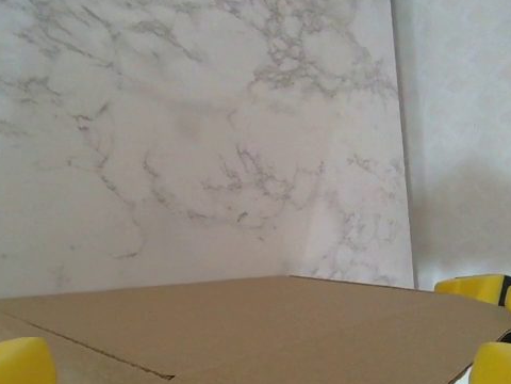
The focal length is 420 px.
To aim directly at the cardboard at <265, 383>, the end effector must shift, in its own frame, down.
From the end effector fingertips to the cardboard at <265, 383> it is 2.5 cm.
